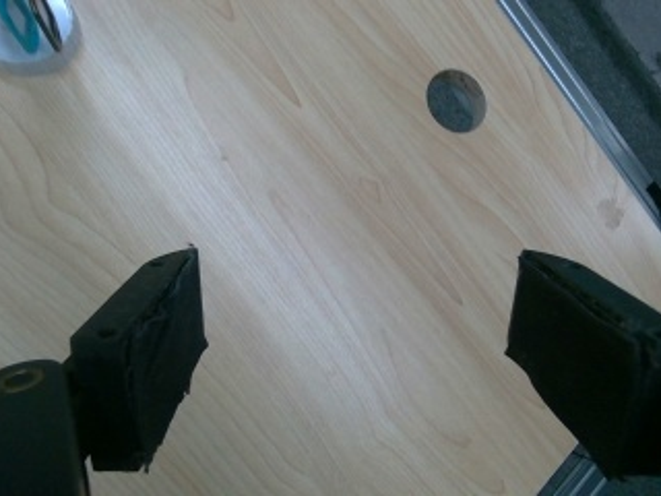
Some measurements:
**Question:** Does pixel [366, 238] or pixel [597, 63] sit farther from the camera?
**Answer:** pixel [597, 63]

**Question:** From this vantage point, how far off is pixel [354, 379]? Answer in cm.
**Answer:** 29.1 cm

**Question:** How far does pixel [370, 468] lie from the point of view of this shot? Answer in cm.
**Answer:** 28.8 cm

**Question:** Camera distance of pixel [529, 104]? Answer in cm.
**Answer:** 35.5 cm

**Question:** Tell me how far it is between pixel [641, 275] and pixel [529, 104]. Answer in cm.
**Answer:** 16.6 cm

